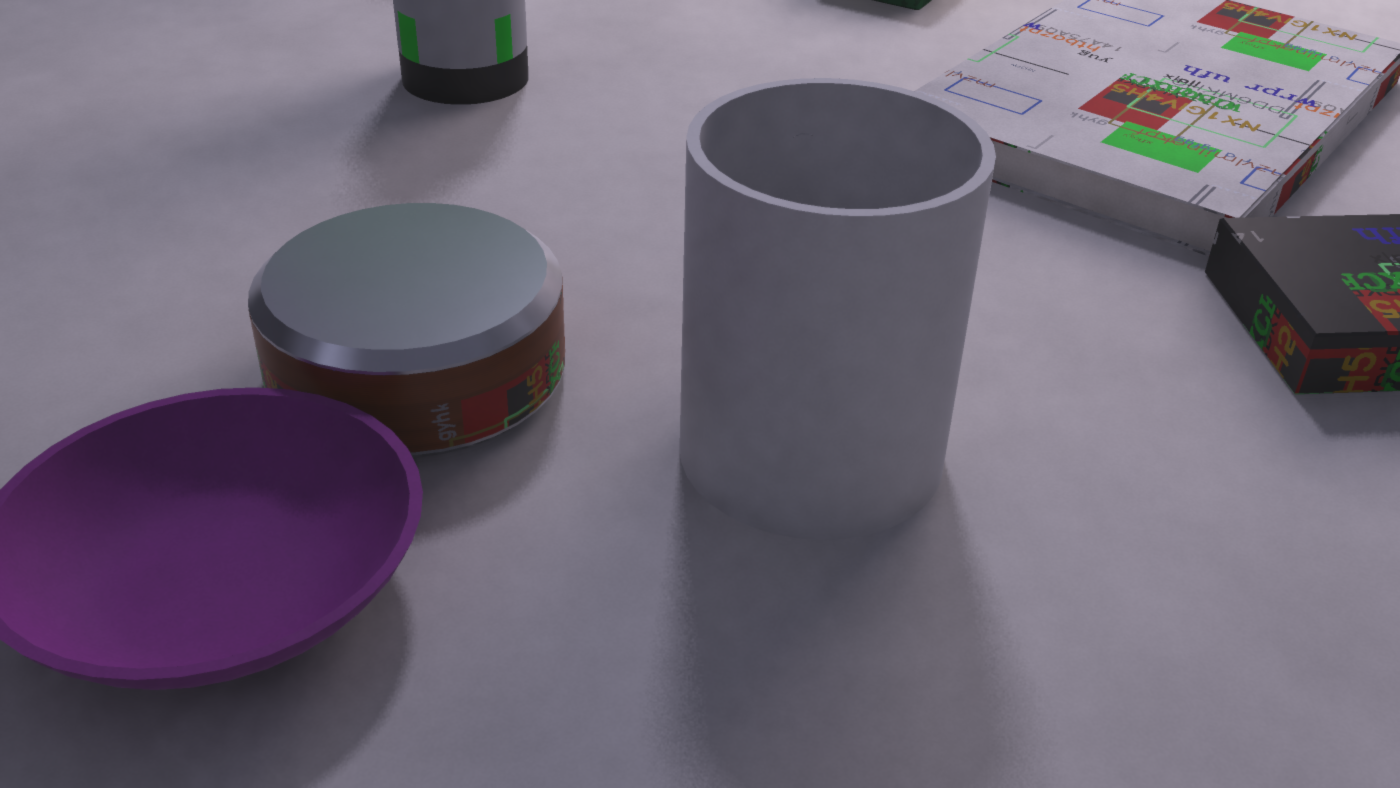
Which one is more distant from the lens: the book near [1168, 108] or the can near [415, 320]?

the book

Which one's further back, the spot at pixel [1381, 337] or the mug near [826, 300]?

the spot at pixel [1381, 337]

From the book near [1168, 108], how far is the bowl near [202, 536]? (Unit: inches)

14.9 inches

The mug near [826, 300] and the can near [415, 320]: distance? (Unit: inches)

4.5 inches

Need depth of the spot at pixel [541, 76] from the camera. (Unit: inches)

22.4 inches

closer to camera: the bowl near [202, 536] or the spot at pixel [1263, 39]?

the bowl near [202, 536]

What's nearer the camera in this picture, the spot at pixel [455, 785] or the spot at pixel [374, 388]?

the spot at pixel [455, 785]

